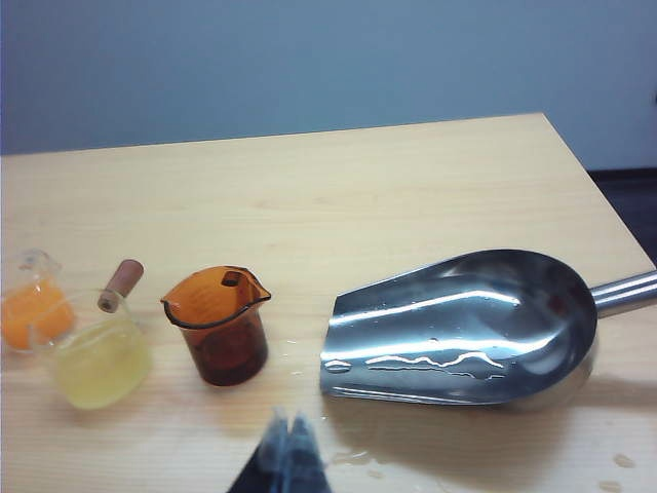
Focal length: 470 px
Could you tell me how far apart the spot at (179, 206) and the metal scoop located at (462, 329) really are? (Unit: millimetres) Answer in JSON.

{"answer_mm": 353}

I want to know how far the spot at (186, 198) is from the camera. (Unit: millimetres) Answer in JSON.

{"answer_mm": 540}

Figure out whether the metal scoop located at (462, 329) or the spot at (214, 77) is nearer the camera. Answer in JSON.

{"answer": "metal scoop located at (462, 329)"}

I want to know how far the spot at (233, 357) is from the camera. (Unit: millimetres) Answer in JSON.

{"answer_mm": 300}

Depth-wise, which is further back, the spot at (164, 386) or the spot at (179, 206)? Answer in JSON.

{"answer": "spot at (179, 206)"}

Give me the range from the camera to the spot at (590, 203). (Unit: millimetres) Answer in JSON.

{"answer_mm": 440}

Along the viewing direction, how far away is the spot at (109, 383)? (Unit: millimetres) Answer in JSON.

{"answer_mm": 306}

